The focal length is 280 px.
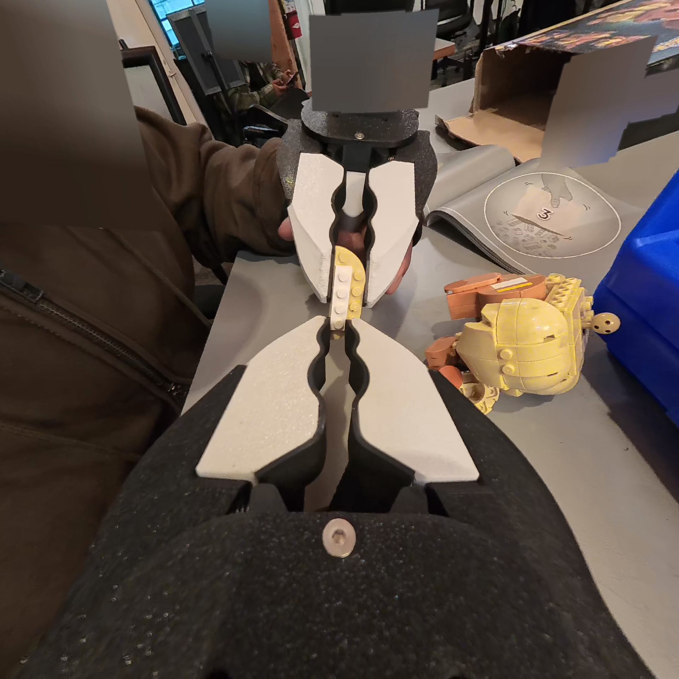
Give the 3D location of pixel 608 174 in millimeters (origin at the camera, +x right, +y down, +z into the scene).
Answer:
(274, -168, 291)

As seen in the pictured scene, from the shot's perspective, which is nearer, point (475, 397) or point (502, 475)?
point (502, 475)

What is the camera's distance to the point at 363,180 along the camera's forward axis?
186 mm

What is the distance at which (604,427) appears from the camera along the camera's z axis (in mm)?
154

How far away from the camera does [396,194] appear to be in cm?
15.6

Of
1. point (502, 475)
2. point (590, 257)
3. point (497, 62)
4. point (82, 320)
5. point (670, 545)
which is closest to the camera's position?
point (502, 475)

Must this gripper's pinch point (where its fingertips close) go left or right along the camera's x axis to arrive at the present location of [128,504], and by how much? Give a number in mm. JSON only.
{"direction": "left", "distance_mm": 42}

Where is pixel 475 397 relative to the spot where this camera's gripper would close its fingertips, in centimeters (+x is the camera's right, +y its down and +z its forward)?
(8.1, 4.3, 2.4)

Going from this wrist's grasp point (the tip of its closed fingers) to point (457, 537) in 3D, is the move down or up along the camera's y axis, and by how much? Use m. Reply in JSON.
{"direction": "down", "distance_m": 0.044}

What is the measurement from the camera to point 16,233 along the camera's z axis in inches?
7.04

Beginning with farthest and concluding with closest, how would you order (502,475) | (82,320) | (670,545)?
1. (82,320)
2. (670,545)
3. (502,475)

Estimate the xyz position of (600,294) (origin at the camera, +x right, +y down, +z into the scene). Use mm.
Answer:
(139, -24, 152)

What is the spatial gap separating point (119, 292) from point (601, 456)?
0.342 m

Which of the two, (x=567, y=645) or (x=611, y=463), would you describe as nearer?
(x=567, y=645)

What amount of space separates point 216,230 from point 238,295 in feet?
0.365

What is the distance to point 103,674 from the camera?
0.036 metres

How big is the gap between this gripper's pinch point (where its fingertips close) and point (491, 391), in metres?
0.098

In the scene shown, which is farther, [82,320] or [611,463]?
[82,320]

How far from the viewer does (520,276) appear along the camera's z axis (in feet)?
0.528

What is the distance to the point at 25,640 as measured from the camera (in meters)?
0.145

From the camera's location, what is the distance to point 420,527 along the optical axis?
52 mm

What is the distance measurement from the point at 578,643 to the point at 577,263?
0.865 ft

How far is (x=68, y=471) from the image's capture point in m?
0.178

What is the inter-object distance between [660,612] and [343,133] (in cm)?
26.6

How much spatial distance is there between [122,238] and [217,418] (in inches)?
10.02

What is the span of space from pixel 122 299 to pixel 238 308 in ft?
0.318

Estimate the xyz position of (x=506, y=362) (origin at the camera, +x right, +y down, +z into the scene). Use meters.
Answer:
(0.079, 0.011, 0.135)
